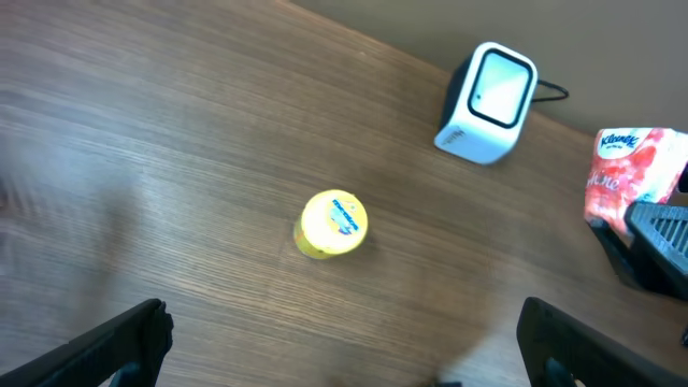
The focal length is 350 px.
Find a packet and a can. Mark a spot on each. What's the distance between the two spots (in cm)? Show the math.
Packet: at (641, 154), depth ≈ 23.3 cm
Can: at (330, 227), depth ≈ 29.4 cm
Offset across the image ≈ 21.9 cm
Depth offset = 29.4 - 23.3 = 6.1 cm
Distance = √(offset across the image² + depth offset²) = √(21.9² + 6.1²) = 22.7 cm
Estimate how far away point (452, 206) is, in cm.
44.7
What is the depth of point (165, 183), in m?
0.363
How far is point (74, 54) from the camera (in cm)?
37.3
